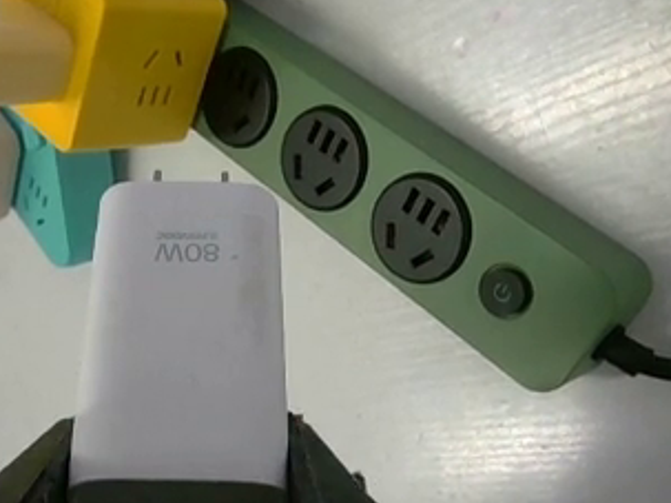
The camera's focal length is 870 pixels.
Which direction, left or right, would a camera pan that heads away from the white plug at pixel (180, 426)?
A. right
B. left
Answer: A. right
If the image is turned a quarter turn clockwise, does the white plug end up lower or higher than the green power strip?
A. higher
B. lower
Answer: A. higher
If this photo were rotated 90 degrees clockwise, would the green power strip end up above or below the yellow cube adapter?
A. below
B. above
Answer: A. below
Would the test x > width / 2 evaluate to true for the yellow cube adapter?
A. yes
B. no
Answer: B. no
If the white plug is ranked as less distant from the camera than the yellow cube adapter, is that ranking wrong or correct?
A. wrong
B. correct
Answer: B. correct
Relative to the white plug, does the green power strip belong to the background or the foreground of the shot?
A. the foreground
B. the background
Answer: B. the background
